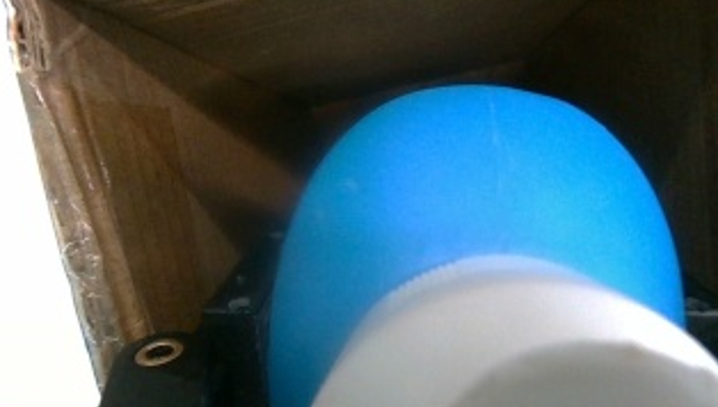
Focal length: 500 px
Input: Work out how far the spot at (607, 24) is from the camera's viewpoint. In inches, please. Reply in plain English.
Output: Measured from the camera, the spot at (607, 24) is 4.4 inches away.
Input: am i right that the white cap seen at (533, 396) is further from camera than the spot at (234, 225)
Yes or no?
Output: No.
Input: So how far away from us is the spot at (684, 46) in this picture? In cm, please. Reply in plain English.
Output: In this image, the depth of the spot at (684, 46) is roughly 8.5 centimetres.
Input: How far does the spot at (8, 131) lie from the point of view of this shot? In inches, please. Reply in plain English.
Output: The distance from the camera to the spot at (8, 131) is 10.2 inches.
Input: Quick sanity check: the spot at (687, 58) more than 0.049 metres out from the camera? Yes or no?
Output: Yes.
